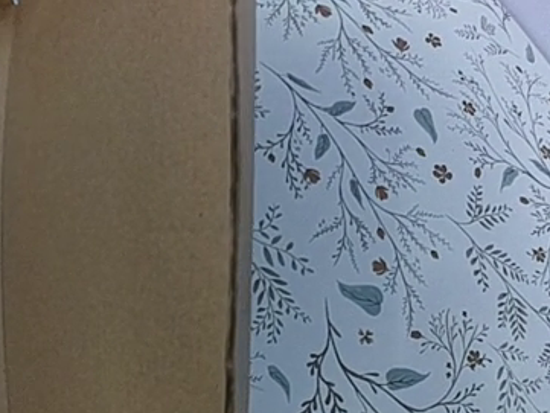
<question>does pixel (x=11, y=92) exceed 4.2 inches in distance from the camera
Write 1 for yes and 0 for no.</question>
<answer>1</answer>
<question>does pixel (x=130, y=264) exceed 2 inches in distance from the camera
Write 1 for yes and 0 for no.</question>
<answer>1</answer>
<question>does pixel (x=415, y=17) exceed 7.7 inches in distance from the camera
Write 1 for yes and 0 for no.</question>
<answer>1</answer>
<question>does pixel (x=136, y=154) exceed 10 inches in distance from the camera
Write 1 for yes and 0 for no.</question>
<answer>0</answer>
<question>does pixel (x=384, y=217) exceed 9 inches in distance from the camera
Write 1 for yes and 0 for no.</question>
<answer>1</answer>
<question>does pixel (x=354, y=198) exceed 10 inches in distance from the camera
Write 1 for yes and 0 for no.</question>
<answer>1</answer>
